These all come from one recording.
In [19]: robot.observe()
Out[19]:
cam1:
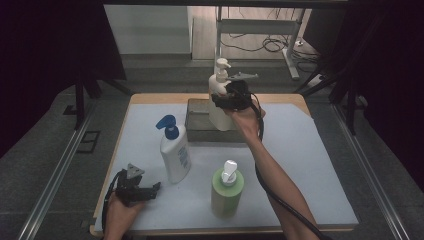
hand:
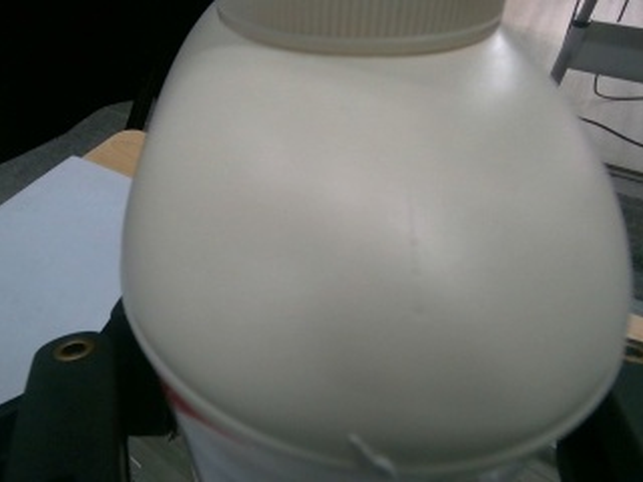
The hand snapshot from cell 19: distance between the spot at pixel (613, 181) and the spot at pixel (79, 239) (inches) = 61.2
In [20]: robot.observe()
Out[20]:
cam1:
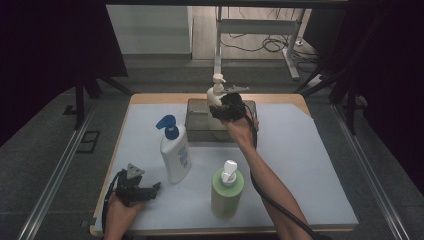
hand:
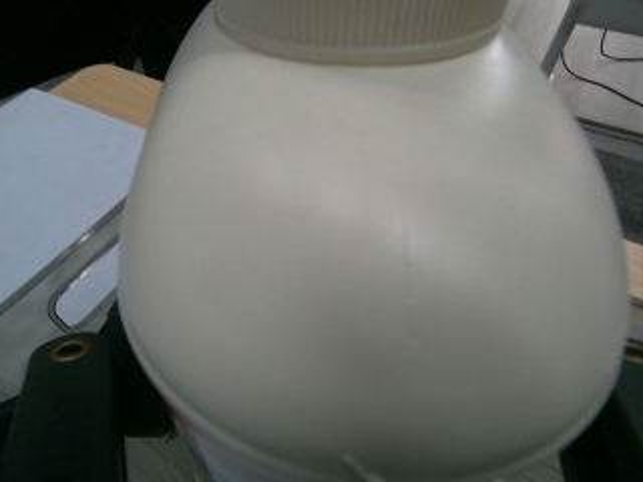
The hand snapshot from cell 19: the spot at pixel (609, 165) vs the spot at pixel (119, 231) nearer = spot at pixel (119, 231)
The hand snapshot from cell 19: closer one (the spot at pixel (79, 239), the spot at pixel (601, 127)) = spot at pixel (79, 239)
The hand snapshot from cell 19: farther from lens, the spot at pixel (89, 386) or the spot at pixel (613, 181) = spot at pixel (613, 181)
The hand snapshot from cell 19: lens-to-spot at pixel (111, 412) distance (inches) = 2.4
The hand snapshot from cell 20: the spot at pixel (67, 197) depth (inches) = 11.7
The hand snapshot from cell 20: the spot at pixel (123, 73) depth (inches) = 17.2
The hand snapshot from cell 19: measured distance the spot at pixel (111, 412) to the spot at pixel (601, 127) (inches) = 75.6
